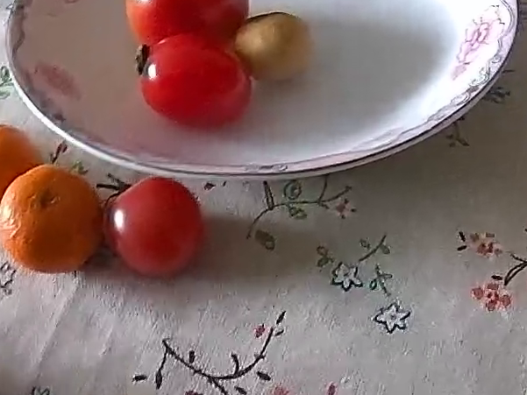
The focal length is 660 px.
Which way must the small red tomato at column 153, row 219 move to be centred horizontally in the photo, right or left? right
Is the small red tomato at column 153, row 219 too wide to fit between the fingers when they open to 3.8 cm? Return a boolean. false
